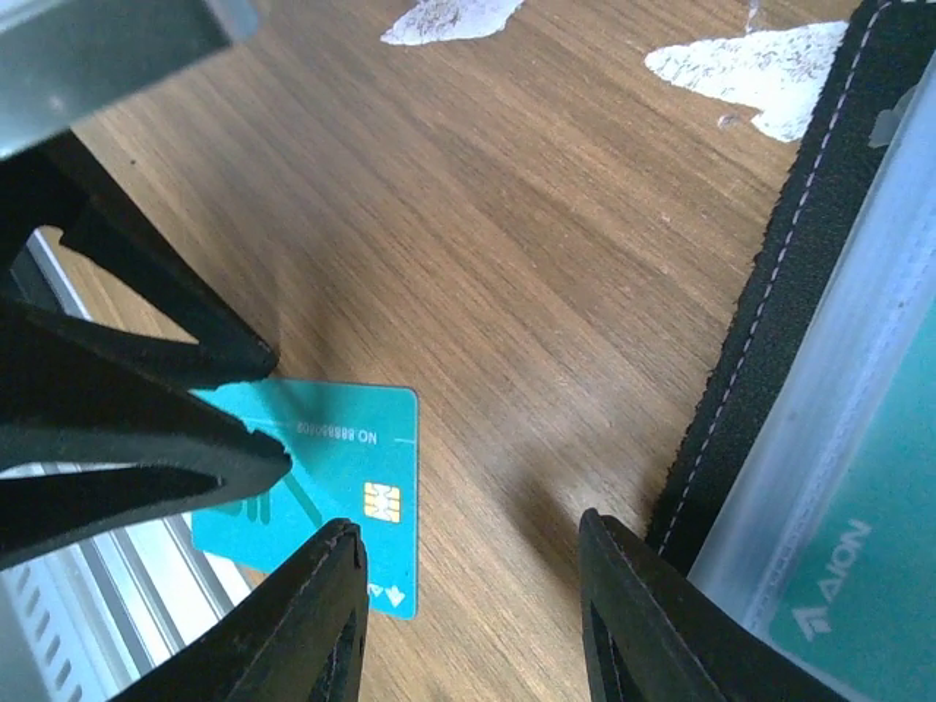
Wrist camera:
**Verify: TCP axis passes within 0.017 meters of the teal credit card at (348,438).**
no

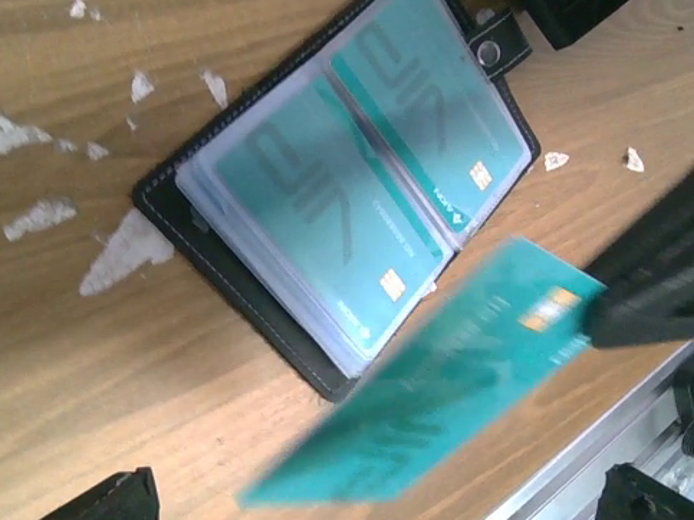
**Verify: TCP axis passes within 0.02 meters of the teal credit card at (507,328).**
no

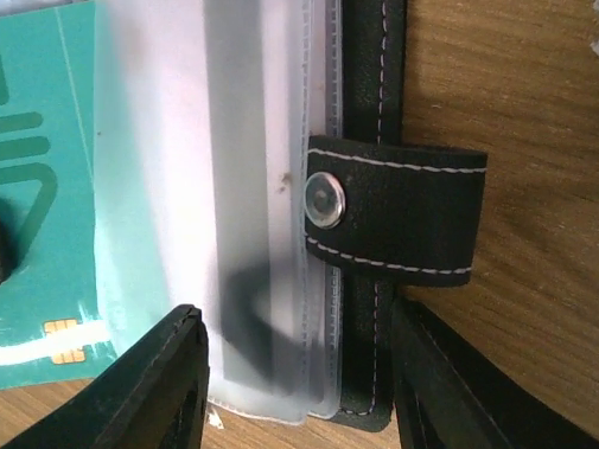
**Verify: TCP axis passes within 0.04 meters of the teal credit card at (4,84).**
no

